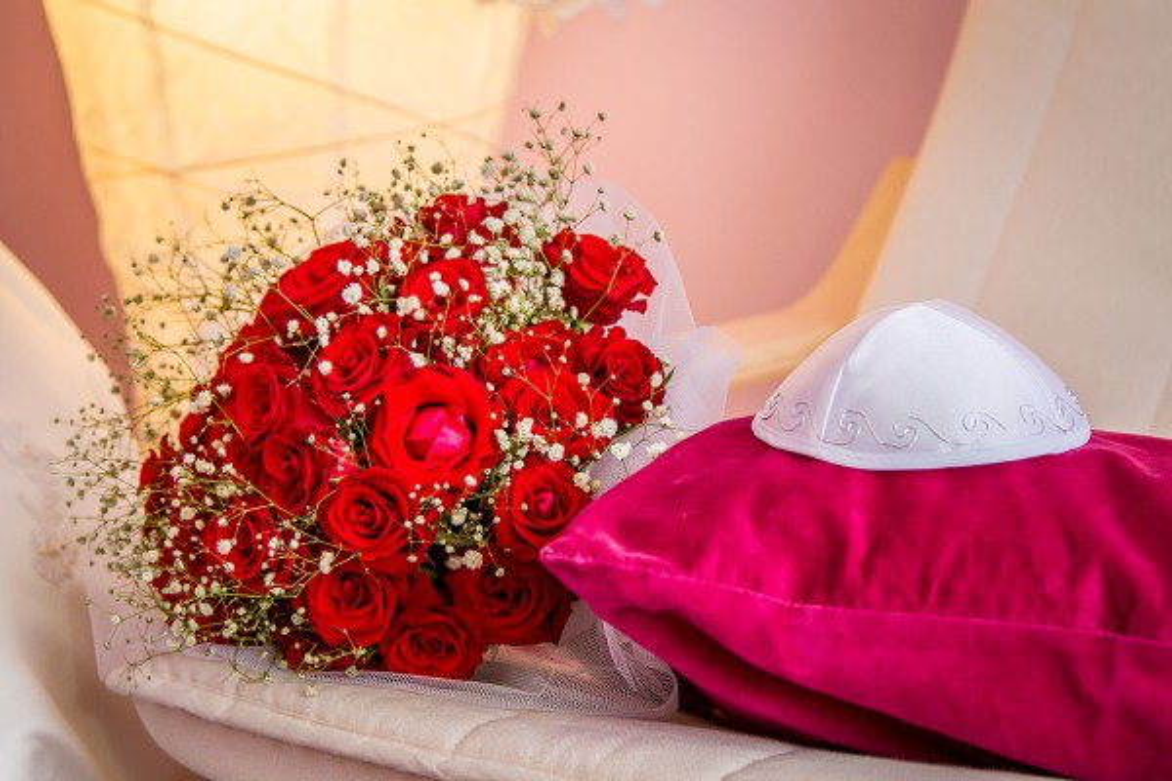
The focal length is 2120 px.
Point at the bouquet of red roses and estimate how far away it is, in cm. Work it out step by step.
Position in the image: (377, 420)
Opposite edges: (125, 614), (629, 215)
Apparent span = sqrt((629 - 125)^2 + (614 - 215)^2) = 643 px
Actual span ≈ 32.0 cm
Distance = focal length * actual span / apparent span = 2120 * 32.0 / 643 = 105.5 cm
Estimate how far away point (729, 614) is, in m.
0.91
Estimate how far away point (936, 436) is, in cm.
96.6
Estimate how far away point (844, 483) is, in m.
0.96
